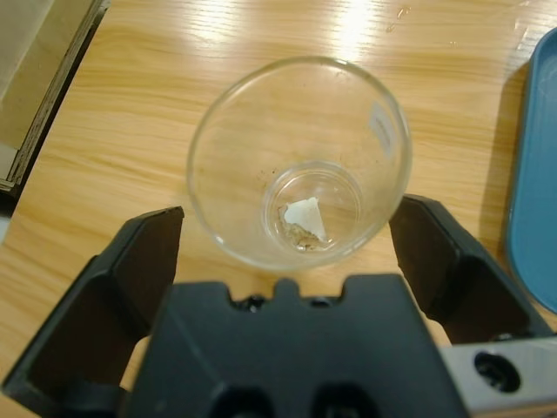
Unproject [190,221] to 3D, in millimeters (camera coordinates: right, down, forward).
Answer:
(-66, -3, 182)

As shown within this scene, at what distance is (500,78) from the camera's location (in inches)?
6.01

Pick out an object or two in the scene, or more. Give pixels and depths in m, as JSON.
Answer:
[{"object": "blue tray", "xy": [535, 174], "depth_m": 0.138}]

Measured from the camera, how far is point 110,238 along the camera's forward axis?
19.3 centimetres

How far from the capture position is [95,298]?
7.1 cm

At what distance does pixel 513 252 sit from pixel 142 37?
0.320 meters

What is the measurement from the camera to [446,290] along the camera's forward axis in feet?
0.266

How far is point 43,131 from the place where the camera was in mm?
419

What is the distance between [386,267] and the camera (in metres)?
0.148

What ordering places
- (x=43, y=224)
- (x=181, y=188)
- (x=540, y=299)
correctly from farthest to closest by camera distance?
1. (x=43, y=224)
2. (x=181, y=188)
3. (x=540, y=299)

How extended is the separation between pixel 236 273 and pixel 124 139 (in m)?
0.147

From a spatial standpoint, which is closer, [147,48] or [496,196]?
[496,196]

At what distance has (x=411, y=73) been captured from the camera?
0.545 feet

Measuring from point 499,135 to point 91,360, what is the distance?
211 mm

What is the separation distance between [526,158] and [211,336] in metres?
0.182

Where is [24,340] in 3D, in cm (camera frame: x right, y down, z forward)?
(-20.1, 8.9, 19.3)

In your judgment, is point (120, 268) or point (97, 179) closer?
point (120, 268)

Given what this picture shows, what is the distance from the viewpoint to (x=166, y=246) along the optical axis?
4.12 inches
